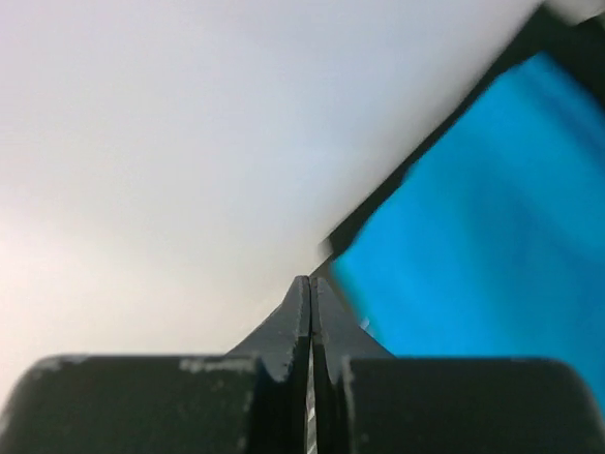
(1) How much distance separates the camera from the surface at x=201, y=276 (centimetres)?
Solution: Roughly 39.7 centimetres from the viewpoint.
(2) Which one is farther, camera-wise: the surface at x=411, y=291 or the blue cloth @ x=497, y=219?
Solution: The surface at x=411, y=291 is deeper.
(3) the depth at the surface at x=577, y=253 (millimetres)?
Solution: That's 226 millimetres.
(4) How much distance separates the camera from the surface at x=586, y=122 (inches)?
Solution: It's roughly 9.1 inches from the lens.
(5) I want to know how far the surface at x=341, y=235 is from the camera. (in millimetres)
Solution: Looks like 389 millimetres.
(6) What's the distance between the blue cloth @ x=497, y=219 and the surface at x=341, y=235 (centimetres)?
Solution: Straight line: 15.7 centimetres.
